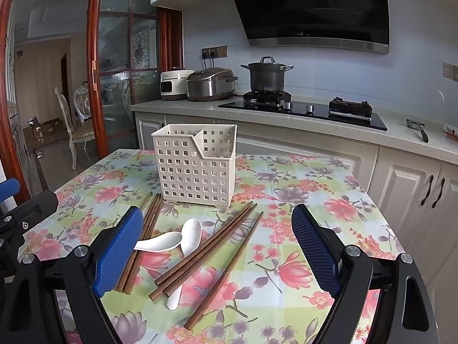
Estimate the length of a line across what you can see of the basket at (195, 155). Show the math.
Real span ≈ 16.2 cm
Edge pixels: (191, 202), (194, 124)
Span in pixels = √((194 - 191)² + (202 - 124)²) = 78 px
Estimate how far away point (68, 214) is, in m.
0.362
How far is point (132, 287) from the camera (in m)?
0.222
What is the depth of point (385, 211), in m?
0.611
